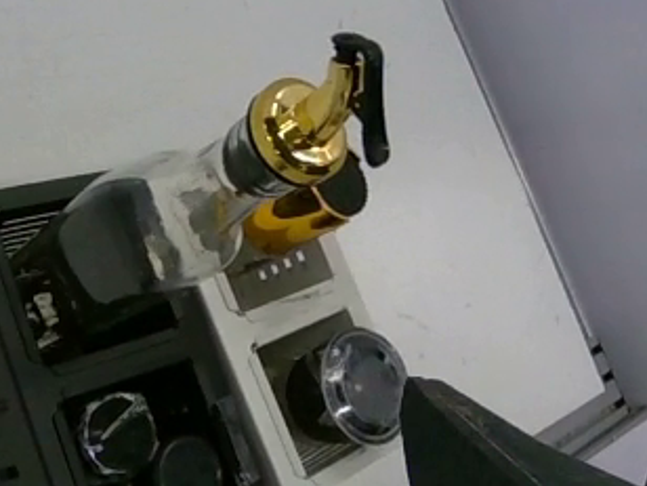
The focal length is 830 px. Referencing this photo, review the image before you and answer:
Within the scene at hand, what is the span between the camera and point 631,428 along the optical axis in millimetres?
858

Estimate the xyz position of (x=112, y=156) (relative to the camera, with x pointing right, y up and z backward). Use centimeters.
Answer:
(-14.8, 6.0, -56.8)

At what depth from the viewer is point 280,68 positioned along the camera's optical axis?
70.6cm

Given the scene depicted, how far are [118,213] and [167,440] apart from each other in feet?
0.419

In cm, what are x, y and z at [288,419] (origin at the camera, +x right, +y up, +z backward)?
(-1.9, -9.4, -43.4)

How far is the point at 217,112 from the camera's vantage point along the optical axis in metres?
0.644

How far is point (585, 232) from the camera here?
0.912m

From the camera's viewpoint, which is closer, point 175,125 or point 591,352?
point 175,125

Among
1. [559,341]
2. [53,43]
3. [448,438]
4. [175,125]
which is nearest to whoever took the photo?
[448,438]

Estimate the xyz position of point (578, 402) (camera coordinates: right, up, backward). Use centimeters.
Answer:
(24.2, -15.4, -82.3)

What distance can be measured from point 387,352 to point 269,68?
0.328 metres

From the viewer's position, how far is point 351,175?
42.2 cm

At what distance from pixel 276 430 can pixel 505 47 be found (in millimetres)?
629

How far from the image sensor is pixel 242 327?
43.1 centimetres

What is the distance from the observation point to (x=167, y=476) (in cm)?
37.2

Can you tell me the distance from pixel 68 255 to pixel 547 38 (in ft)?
2.263

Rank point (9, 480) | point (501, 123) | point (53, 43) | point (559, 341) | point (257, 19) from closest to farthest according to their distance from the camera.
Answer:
point (9, 480)
point (53, 43)
point (257, 19)
point (559, 341)
point (501, 123)

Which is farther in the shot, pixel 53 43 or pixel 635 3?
pixel 635 3

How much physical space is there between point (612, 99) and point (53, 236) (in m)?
0.673

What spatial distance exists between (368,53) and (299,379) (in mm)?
230

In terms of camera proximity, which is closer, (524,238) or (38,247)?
(38,247)

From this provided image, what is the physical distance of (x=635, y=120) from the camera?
0.859 metres

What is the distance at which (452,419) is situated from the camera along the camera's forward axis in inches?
4.85
